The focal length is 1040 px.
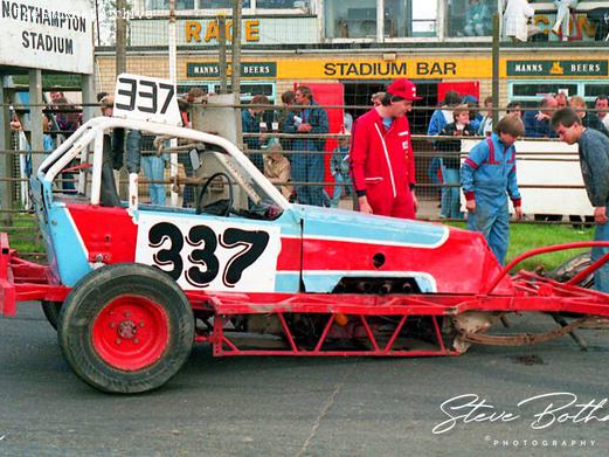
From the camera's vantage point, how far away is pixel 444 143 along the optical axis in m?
12.8

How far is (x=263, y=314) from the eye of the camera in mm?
6882

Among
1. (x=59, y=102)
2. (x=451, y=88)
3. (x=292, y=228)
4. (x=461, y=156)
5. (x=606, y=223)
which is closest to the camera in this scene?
(x=292, y=228)

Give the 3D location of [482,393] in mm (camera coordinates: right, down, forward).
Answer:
(1098, 1018, 6399)

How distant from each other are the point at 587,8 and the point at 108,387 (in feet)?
53.6

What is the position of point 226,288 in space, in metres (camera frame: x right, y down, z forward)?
(-0.51, 0.39, 6.72)

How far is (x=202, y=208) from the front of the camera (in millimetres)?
6993

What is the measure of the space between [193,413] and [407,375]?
1.57 metres

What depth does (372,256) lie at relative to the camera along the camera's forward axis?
6877 mm

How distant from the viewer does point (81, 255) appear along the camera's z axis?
650cm

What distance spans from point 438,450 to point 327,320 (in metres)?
1.86

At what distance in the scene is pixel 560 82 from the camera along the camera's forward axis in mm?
18565

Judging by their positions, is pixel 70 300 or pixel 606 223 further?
pixel 606 223

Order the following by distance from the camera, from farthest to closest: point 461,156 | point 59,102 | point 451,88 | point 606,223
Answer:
point 451,88 > point 59,102 > point 461,156 > point 606,223

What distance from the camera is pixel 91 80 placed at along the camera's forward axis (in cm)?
1259

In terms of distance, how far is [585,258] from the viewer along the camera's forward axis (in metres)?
8.41

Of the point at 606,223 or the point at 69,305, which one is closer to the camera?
the point at 69,305

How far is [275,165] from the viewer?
1190 centimetres

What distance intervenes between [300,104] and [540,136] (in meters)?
3.14

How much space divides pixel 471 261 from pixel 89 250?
2.54 meters

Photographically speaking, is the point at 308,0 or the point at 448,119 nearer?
the point at 448,119

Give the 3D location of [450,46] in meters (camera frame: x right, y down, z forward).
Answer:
(2.64, -3.30, 18.74)

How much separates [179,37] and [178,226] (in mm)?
14852
